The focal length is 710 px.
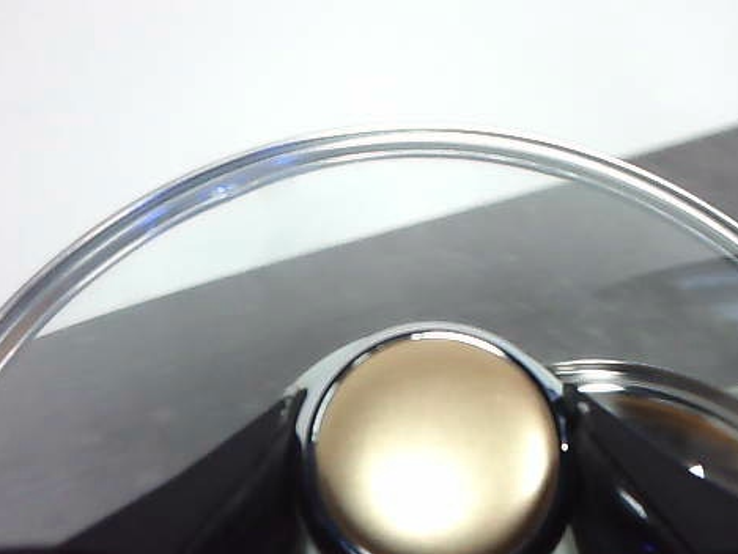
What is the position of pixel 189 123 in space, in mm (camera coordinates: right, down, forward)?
(-178, -154, 732)

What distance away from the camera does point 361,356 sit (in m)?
0.111

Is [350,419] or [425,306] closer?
[350,419]

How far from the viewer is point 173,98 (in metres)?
0.716

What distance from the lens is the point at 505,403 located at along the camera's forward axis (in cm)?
10.4

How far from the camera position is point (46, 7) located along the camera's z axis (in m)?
0.646

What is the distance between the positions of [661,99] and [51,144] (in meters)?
0.696

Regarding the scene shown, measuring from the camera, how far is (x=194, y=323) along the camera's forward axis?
0.796 m

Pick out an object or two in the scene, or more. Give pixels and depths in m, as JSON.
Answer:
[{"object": "lid", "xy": [391, 145], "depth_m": 0.188}]

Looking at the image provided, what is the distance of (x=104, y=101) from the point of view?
70.0 cm

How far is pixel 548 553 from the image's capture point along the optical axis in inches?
3.79

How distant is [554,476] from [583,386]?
0.323 metres

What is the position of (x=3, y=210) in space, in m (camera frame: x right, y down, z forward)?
(-0.351, -0.065, 0.729)

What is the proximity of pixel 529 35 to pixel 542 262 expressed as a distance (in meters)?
0.253

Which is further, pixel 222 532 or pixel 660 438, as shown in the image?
pixel 660 438

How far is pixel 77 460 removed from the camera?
65.8 centimetres

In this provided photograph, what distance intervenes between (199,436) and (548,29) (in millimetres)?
561

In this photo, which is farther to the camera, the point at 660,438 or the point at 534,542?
the point at 660,438
